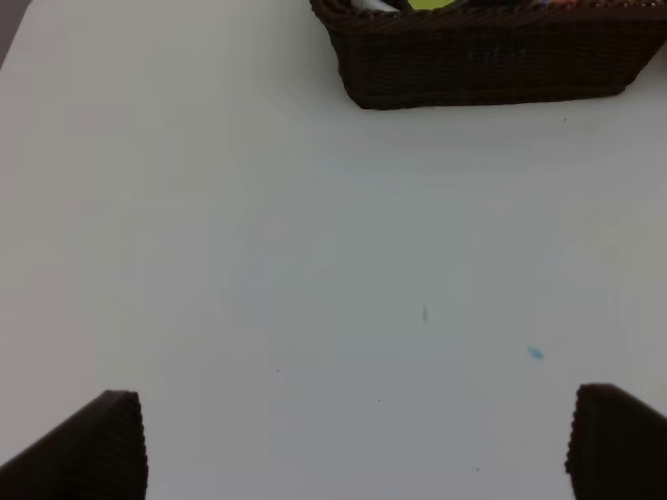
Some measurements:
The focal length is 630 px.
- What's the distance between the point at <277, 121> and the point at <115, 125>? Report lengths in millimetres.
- Approx. 137 millimetres
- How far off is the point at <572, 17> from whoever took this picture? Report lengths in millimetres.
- Approx. 457 millimetres
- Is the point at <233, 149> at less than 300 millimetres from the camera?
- No
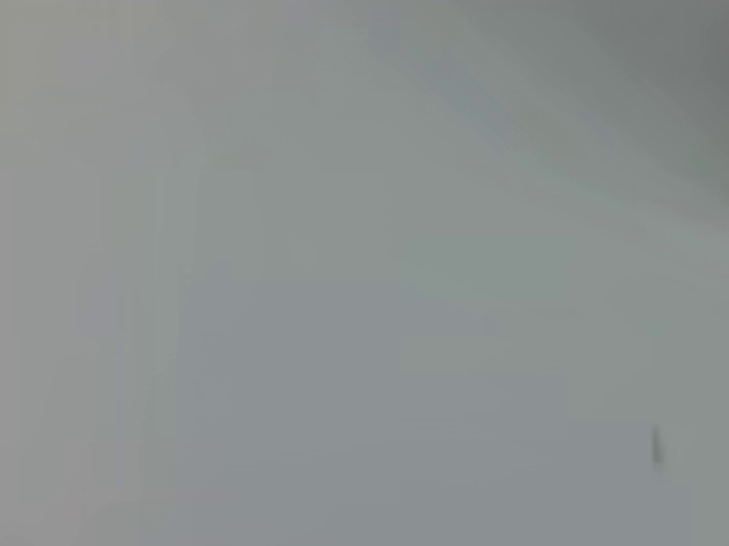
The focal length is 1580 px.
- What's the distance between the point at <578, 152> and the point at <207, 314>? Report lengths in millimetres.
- Approx. 119 millimetres
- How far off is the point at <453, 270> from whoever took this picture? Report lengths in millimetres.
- Approx. 442 millimetres
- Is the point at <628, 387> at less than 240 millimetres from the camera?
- No
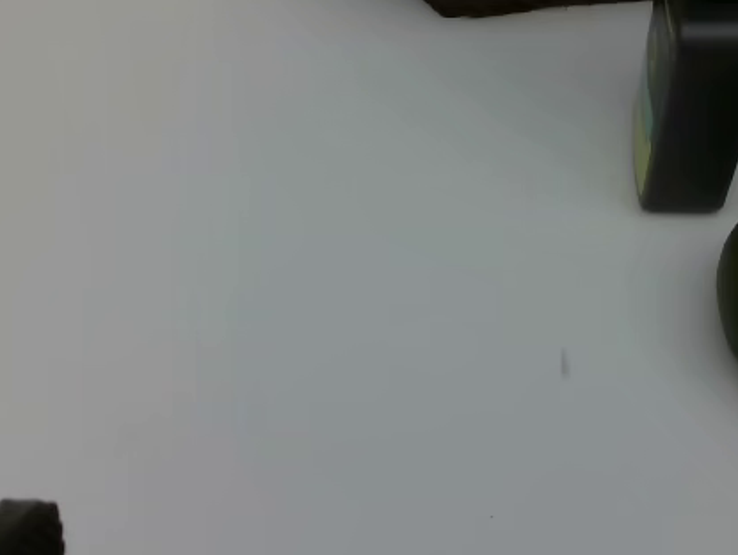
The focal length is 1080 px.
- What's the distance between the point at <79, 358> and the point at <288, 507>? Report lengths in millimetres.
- Approx. 105 millimetres
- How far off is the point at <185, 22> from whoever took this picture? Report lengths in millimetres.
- Approx. 525 millimetres
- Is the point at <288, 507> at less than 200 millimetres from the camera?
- No
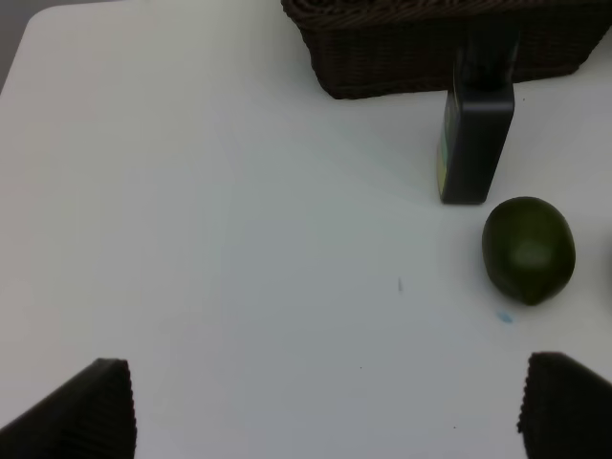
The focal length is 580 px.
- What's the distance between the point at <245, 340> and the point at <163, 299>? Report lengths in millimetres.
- Approx. 68 millimetres
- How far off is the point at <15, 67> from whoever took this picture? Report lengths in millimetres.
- Approx. 558 millimetres
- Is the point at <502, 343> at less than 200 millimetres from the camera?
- No
